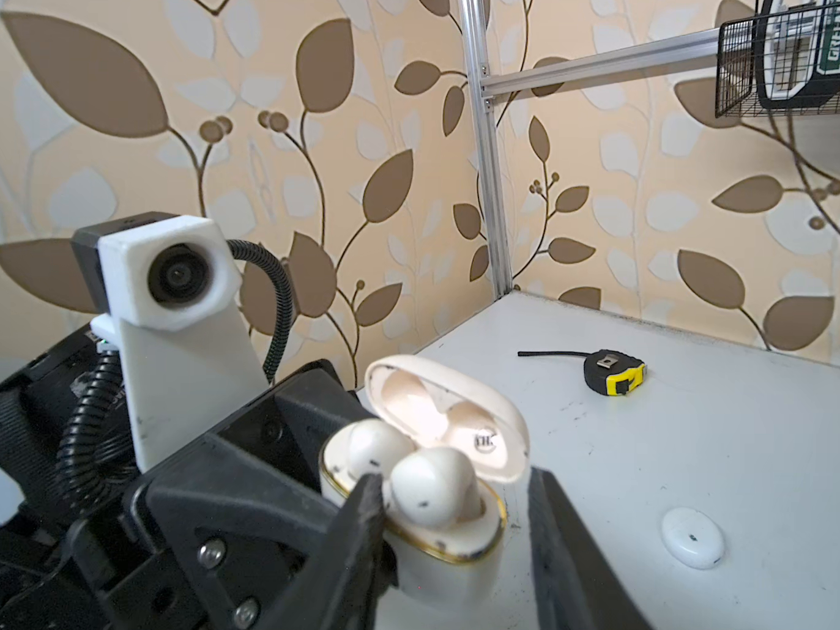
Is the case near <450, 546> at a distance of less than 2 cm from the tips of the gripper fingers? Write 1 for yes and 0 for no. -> 1
